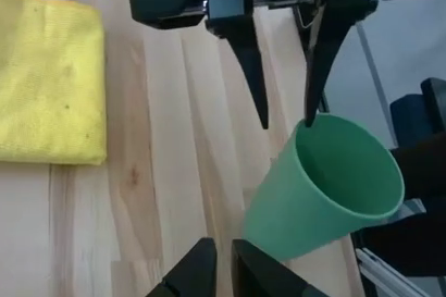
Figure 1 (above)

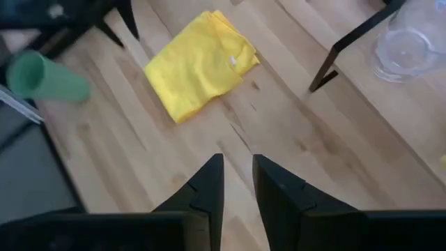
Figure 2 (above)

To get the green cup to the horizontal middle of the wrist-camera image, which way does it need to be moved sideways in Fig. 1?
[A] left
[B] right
A
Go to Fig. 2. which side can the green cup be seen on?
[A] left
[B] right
A
